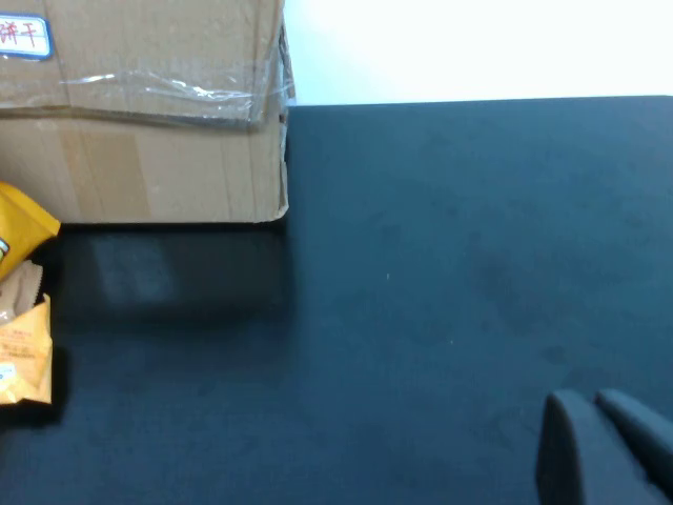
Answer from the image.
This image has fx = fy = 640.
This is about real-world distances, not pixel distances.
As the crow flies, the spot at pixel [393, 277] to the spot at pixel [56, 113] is 26 centimeters.
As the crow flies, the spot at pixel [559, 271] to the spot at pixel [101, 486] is 35 centimeters.
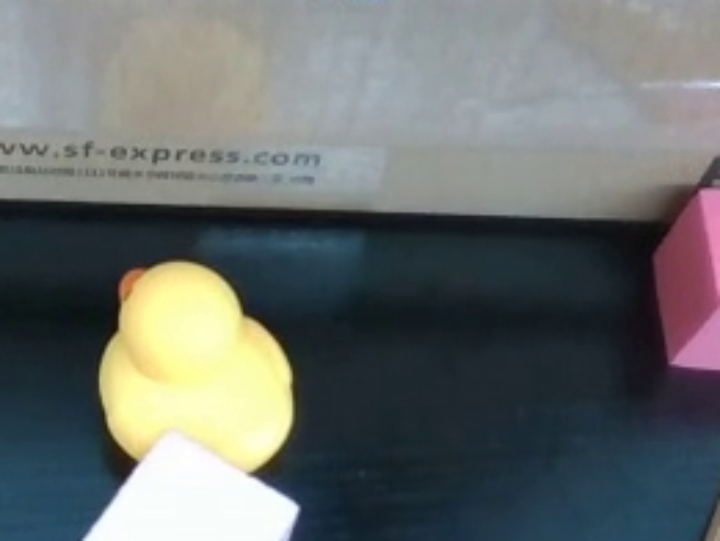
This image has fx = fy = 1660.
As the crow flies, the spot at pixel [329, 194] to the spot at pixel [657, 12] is 11 centimeters.
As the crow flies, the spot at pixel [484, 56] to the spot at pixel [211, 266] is 10 centimeters.
